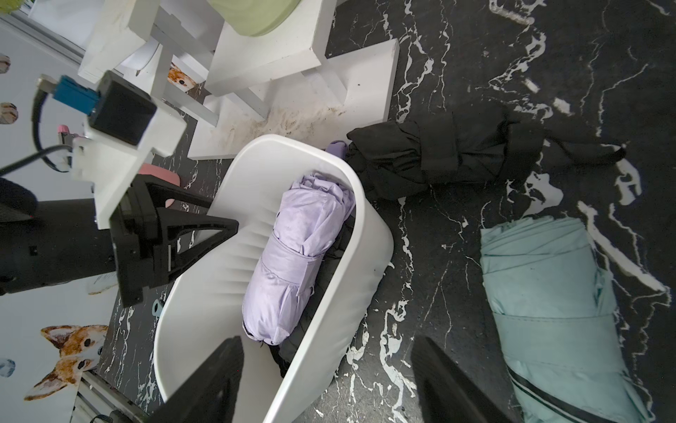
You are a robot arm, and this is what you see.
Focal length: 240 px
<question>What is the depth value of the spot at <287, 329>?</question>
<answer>0.244 meters or so.</answer>
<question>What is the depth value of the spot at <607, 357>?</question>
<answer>0.146 meters or so.</answer>
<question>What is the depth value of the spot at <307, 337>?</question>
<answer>0.161 meters or so.</answer>
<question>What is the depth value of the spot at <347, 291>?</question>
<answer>0.185 meters or so.</answer>
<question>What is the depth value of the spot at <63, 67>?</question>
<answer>0.591 meters or so.</answer>
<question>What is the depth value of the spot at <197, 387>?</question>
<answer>0.066 meters or so.</answer>
